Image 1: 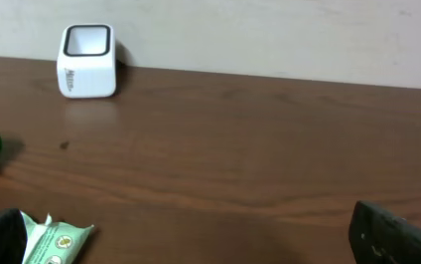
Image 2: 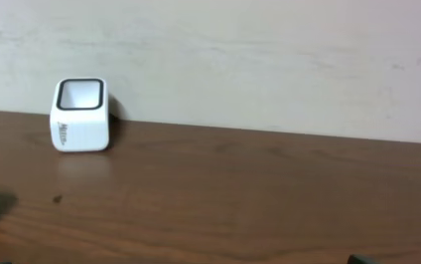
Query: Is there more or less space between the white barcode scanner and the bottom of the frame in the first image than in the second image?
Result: More.
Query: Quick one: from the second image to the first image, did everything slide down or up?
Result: Up.
